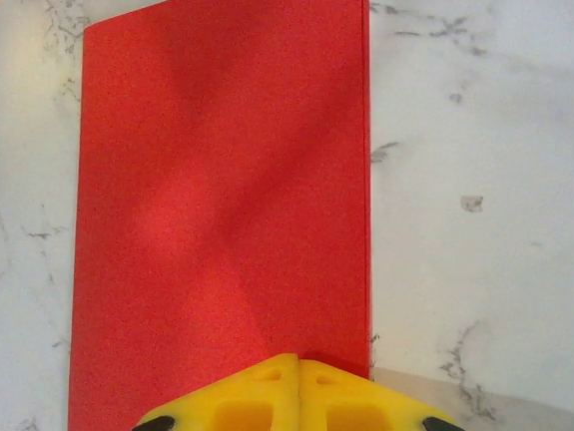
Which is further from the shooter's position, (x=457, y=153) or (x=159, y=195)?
(x=159, y=195)

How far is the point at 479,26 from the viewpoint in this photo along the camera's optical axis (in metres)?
0.074

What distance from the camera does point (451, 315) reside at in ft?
0.248

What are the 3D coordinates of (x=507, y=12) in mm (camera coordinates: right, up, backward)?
(41, 38, -72)

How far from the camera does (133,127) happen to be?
0.377 ft

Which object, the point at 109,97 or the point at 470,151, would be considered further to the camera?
the point at 109,97

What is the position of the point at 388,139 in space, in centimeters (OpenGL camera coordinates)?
(2.1, 1.6, -8.3)

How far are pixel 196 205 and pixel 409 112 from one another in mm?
57

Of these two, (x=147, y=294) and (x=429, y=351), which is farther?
(x=147, y=294)

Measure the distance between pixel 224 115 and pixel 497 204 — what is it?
67 millimetres

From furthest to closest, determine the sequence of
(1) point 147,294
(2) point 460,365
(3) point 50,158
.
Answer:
(3) point 50,158 > (1) point 147,294 > (2) point 460,365

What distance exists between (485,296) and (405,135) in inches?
1.40

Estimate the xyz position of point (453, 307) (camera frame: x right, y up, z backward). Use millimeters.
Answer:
(33, -18, -75)

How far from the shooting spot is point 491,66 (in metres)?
0.072

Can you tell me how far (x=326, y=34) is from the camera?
0.300 ft

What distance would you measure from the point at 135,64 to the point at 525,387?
12.4cm

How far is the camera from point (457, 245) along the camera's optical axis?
76 millimetres

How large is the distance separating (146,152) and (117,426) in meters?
0.078

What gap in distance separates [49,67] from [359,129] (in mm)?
111

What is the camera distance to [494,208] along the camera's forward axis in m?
0.072

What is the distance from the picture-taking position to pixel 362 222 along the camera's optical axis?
0.085 m

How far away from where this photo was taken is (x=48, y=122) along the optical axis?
0.435 ft

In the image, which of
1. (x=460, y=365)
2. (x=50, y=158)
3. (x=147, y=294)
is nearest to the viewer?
(x=460, y=365)
